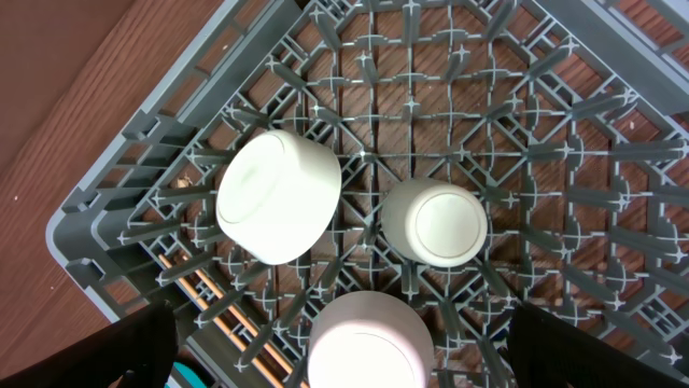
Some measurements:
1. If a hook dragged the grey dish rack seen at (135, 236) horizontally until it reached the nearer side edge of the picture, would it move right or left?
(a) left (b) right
a
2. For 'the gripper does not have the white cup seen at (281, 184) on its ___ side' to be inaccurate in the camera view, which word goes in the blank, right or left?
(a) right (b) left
b
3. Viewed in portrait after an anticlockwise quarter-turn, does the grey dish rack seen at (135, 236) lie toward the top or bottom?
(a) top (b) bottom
b
